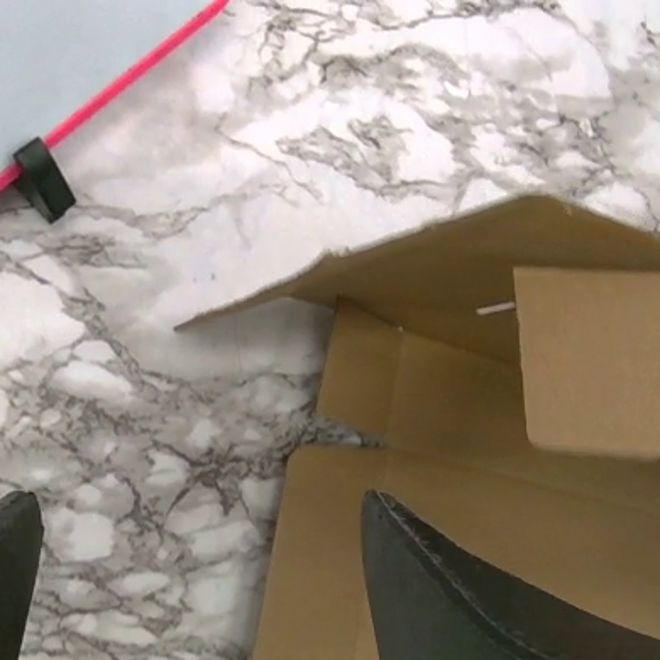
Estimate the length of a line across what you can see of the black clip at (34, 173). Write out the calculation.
Real span ≈ 3.1 cm
Opposite edges: (20, 148), (59, 217)
Span in the image = √((59 - 20)² + (217 - 148)²) = 79 px
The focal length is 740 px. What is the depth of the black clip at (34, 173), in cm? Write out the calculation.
Depth = focal length × real span / span in the image = 740 × 3.1 / 79 = 29.0 cm
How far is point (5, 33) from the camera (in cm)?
26.2
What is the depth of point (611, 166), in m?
0.422
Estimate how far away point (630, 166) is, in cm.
42.6
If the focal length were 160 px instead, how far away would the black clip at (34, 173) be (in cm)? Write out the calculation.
Depth = focal length × real span / span in the image = 160 × 3.1 / 79 = 6.3 cm
